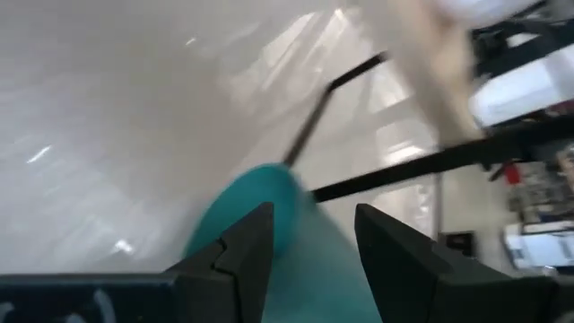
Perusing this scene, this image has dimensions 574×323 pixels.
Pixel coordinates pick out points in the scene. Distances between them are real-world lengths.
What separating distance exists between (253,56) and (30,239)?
0.694ft

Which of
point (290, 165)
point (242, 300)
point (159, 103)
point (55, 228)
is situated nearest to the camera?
point (242, 300)

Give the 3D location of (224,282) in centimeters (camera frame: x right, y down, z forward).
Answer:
(-1.2, 2.1, 5.2)

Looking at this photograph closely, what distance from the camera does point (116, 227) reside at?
0.154 m

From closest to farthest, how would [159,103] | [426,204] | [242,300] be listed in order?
1. [242,300]
2. [159,103]
3. [426,204]

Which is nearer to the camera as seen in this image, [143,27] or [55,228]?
[55,228]

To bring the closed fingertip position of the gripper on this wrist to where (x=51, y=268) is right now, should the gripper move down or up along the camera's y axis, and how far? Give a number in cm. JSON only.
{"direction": "down", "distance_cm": 2.9}

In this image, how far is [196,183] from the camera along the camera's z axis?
7.66 inches

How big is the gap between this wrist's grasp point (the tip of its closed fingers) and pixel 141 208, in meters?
0.111

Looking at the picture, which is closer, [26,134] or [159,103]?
[26,134]

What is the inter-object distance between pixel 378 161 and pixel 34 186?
0.336m

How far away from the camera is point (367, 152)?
363 mm

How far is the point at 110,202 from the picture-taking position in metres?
0.157

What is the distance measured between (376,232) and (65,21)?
0.204m

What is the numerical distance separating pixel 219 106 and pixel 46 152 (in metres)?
0.113

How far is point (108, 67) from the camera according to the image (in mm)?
176

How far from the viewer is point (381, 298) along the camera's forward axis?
0.273 feet

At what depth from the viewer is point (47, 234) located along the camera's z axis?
134 mm

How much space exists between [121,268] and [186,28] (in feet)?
0.585

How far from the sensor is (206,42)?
0.775ft

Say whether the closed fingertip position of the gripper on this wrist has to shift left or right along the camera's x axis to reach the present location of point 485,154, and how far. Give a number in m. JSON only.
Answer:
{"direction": "right", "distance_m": 0.070}

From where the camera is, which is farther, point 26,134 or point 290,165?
point 290,165

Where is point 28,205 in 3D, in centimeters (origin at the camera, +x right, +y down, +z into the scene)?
(-12.1, 1.9, 13.3)

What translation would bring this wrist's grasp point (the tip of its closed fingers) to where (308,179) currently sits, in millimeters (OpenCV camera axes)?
(8, -5, 163)

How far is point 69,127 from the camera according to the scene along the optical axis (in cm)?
15.3

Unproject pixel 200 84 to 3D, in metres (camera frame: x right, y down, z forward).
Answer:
(-0.068, -0.060, 0.220)

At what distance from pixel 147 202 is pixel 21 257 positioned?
59mm
